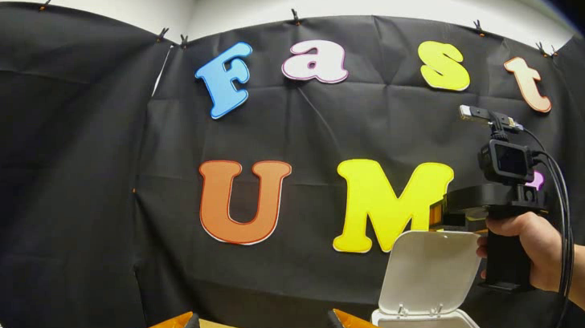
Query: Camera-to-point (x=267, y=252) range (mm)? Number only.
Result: 718
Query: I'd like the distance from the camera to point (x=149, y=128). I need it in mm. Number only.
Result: 836
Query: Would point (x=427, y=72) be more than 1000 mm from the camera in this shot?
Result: no
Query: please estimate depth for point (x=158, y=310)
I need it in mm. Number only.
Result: 720
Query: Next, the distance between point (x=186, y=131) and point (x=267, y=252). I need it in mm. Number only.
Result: 544
